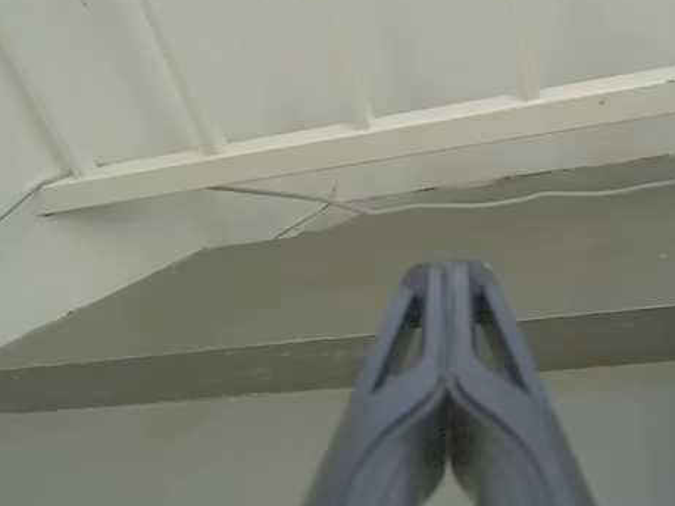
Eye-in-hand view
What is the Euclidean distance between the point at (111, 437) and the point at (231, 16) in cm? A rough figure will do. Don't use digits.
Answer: fifty-nine centimetres
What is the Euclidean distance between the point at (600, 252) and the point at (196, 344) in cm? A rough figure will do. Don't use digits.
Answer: forty-nine centimetres
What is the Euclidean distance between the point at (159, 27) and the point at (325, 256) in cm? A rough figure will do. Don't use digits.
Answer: thirty-six centimetres
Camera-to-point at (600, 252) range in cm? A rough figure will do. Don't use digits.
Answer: seventy-nine centimetres
